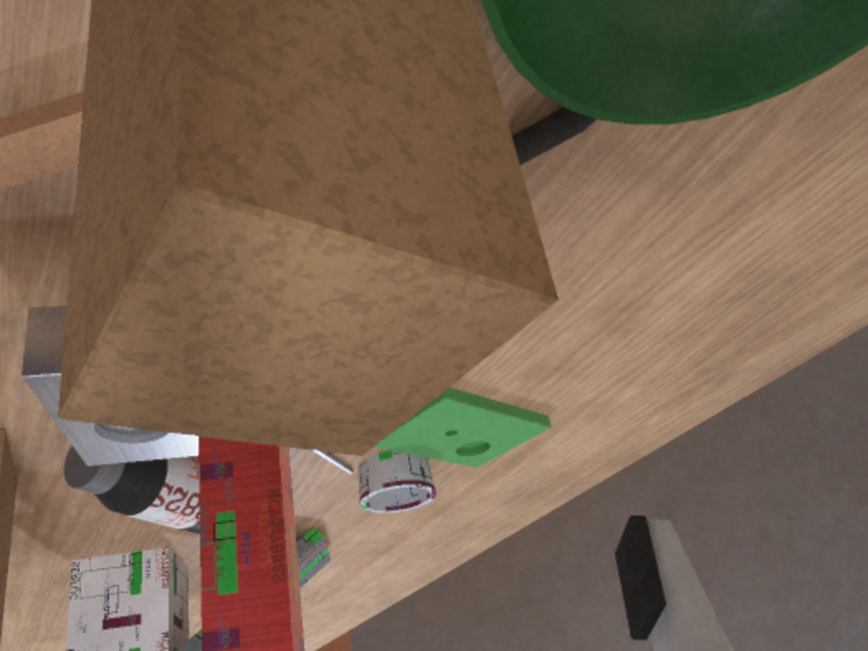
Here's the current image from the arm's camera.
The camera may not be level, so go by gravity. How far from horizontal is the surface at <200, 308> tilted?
About 0°
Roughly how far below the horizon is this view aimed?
About 32°
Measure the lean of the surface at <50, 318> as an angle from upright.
About 0°
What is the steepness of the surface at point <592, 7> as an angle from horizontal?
About 33°
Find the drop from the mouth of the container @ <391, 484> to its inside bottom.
About 22 millimetres
